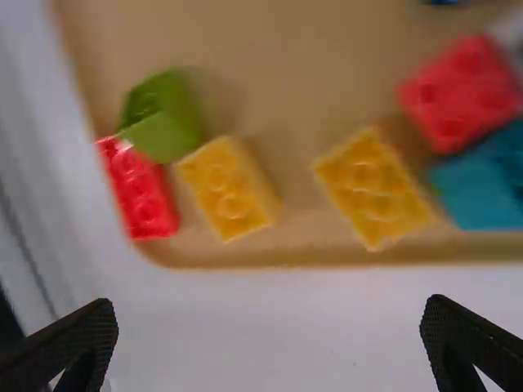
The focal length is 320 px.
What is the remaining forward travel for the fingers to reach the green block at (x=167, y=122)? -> 8.2 cm or so.
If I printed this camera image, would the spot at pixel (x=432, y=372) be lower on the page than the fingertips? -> Yes.
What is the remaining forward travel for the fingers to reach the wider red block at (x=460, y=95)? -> I'd say 5.2 cm.
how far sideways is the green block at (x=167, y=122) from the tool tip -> Roughly 4.9 cm left for the green block at (x=167, y=122).
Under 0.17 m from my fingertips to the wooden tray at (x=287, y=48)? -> yes
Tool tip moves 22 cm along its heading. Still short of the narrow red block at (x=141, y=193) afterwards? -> no
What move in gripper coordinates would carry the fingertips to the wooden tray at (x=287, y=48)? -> Measured from the fingertips in the gripper frame, the wooden tray at (x=287, y=48) lies 0.8 cm right, 7.0 cm up and 9.7 cm forward.
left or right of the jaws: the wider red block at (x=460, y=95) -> Right, that's it.
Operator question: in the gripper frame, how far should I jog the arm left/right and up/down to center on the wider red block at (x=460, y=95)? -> To line the gripper up with the wider red block at (x=460, y=95) in its own frame, it should move 7.1 cm right and 5.6 cm up.
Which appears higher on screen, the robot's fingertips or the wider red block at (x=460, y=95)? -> The wider red block at (x=460, y=95) is higher in the photo.
